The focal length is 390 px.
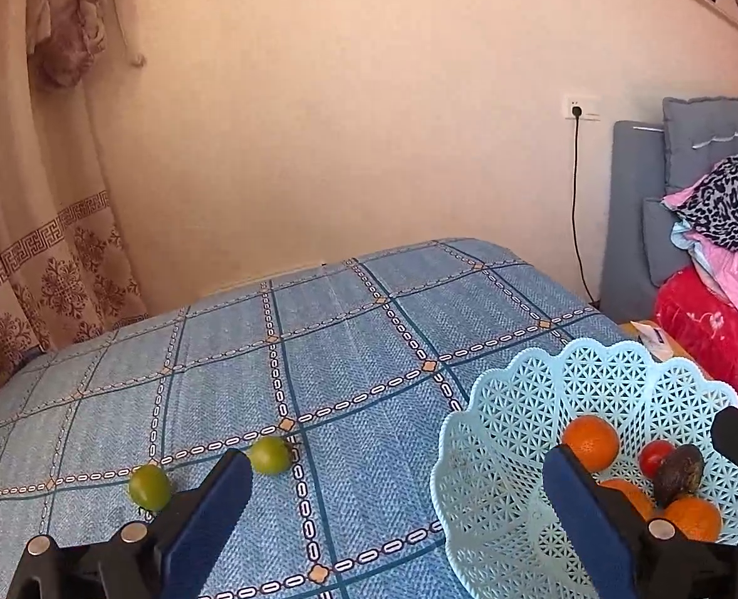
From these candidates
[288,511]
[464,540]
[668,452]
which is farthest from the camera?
[288,511]

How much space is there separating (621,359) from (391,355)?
19.6 cm

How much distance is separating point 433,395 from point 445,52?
1091 millimetres

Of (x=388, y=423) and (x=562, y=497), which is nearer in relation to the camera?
(x=562, y=497)

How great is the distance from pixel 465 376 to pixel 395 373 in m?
0.060

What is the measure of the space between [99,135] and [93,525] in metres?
1.081

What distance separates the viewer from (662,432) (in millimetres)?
198

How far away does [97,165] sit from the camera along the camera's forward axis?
840 millimetres

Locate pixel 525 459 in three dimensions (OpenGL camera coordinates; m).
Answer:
(0.099, -0.100, -0.214)

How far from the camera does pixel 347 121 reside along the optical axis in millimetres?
1026

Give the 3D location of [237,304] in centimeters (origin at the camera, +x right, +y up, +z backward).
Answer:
(-17.7, -0.4, -49.9)

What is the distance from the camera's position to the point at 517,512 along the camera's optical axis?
187 mm

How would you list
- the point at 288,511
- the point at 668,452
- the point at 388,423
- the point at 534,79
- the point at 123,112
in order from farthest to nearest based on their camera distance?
the point at 534,79, the point at 123,112, the point at 388,423, the point at 288,511, the point at 668,452

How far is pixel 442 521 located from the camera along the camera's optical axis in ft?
0.488

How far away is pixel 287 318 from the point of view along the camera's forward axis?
44.3cm

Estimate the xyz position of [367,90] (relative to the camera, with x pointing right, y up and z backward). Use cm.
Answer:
(-1.4, 60.4, -99.4)

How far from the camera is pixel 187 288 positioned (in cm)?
112.5

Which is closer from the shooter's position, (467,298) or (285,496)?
(285,496)

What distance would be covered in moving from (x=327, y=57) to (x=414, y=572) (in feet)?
3.721

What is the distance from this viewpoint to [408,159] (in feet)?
3.645

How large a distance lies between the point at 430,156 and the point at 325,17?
1.760 ft

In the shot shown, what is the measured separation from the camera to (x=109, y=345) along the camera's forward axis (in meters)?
0.456

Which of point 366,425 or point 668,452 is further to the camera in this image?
point 366,425
